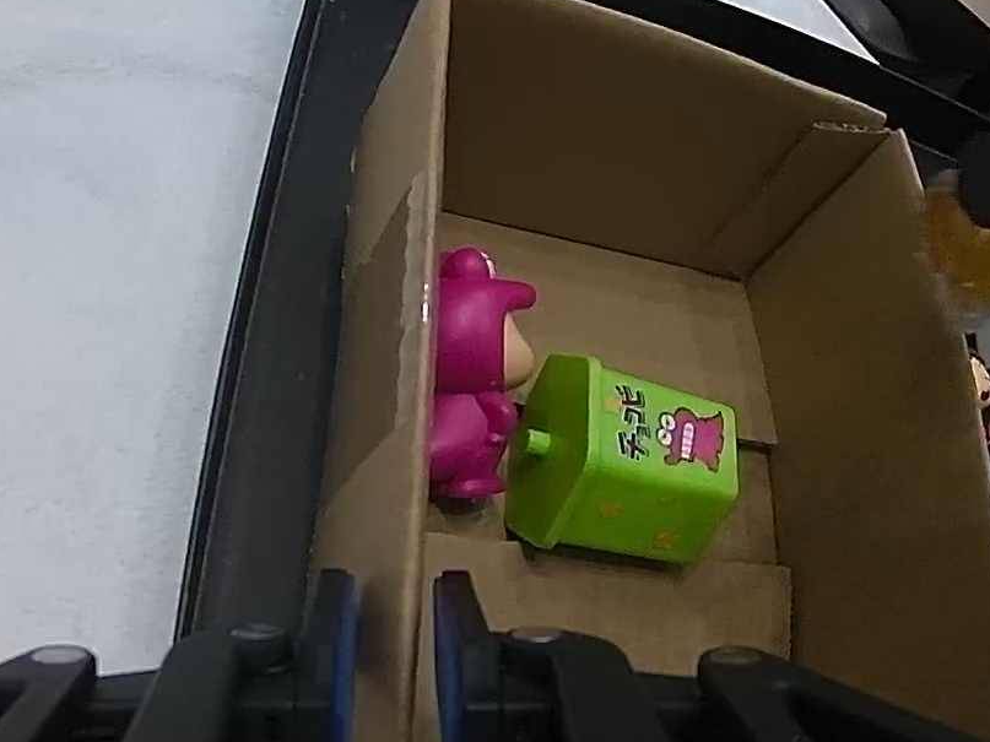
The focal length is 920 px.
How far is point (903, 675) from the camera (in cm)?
20.0
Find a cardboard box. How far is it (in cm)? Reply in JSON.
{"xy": [712, 222], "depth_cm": 28.3}
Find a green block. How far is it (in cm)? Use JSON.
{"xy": [616, 461], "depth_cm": 21.4}
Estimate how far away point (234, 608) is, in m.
0.227
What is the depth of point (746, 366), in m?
0.290
